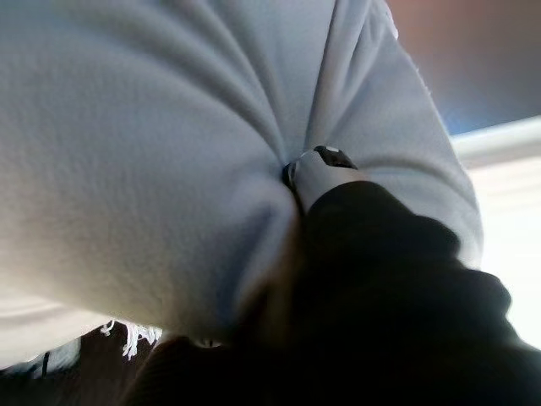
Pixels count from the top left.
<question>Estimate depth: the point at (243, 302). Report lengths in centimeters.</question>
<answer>I'd say 5.7 cm.</answer>
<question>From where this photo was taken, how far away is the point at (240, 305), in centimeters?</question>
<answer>Depth: 5.7 cm.</answer>
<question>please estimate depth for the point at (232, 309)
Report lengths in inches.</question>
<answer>The depth is 2.2 in.</answer>
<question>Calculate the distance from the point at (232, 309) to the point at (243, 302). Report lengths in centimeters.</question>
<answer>Best guess: 0.3 cm.</answer>
